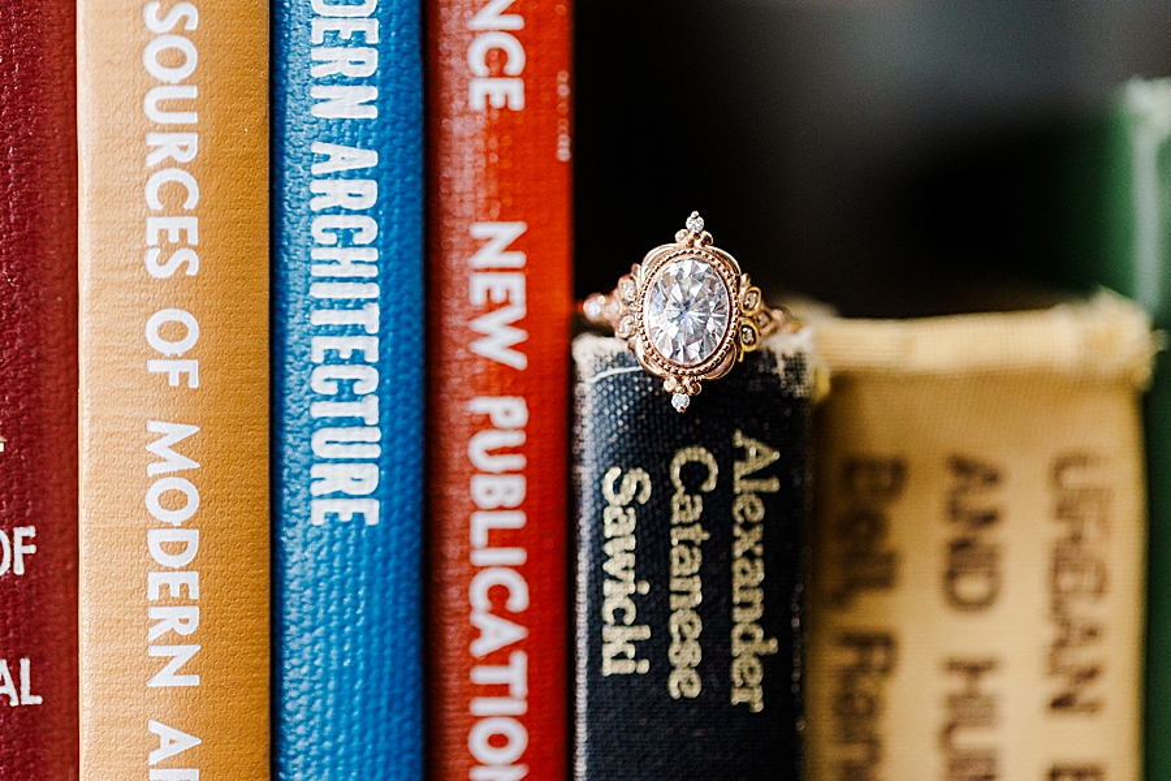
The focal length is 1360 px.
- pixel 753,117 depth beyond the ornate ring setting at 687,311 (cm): 5
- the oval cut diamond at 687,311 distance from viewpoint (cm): 12
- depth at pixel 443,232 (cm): 12
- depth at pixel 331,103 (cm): 12
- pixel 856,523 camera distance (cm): 13
